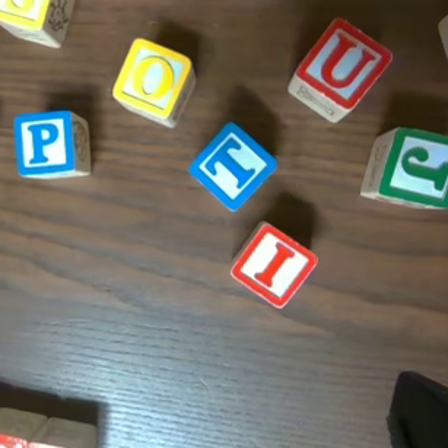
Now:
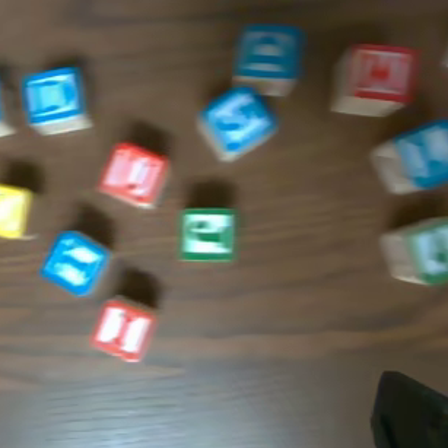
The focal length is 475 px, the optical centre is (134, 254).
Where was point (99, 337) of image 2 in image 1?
[243, 268]
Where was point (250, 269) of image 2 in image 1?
[446, 226]
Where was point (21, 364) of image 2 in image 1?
[120, 277]
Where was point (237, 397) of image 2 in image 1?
[378, 379]
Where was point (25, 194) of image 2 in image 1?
[186, 65]
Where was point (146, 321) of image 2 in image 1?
[304, 261]
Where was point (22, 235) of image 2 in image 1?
[167, 118]
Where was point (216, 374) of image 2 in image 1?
[361, 346]
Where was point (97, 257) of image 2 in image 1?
[259, 167]
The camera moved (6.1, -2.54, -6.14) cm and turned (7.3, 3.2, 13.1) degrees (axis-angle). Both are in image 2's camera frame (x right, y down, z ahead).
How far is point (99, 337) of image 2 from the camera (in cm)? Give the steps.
Match in image 1: (243, 268)
Lens distortion: small
Without the rotation = (243, 268) rotated by (-7.3, -3.2, -13.1) degrees = (224, 306)
Parallax in x = 224 - 99 = 125 px
Pixels from centre = 224 - 134 = 90 px
Depth = (focal length × move right - pixels from centre × move ahead) / parallax = (475 × 6.1 - 90 × (-6.14)) / 125 = (2897.5 - (-552.6)) / 125 = 3450.1 / 125 = 27.6 cm
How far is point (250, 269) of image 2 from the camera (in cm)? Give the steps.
Match in image 1: (446, 226)
Lens distortion: small
Without the rotation = (446, 226) rotated by (-7.3, -3.2, -13.1) degrees = (400, 222)
Parallax in x = 400 - 250 = 150 px
Pixels from centre = 400 - 134 = 266 px
Depth = (focal length × move right - pixels from centre × move ahead) / parallax = (475 × 6.1 - 266 × (-6.14)) / 150 = (2897.5 - (-1633.24)) / 150 = 4530.74 / 150 = 30.2 cm
